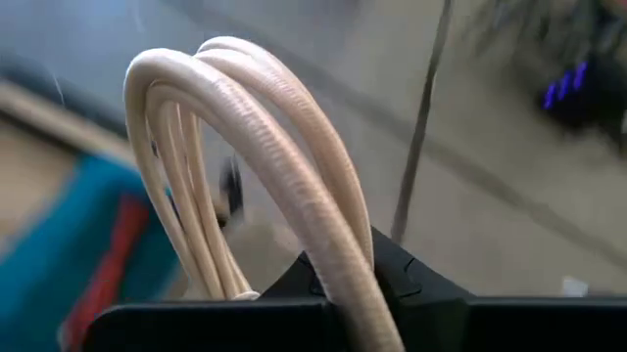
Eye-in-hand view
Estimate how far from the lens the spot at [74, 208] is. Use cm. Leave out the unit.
31.6

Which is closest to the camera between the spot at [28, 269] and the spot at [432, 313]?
spot at [432, 313]

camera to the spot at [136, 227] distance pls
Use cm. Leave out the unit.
34.8

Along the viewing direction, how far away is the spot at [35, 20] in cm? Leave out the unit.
48.3

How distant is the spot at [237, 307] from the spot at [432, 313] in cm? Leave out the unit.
2.9

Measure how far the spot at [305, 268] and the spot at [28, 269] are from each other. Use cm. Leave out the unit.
35.8

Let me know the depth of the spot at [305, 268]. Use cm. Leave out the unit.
7.0

